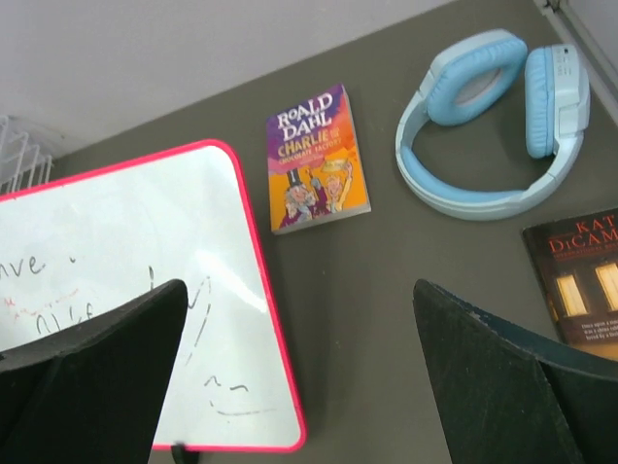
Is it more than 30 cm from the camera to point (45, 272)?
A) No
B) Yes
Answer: B
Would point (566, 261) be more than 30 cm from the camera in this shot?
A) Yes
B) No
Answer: A
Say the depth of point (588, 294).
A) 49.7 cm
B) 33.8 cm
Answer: B
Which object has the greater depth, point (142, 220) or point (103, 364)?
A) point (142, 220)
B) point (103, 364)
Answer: A
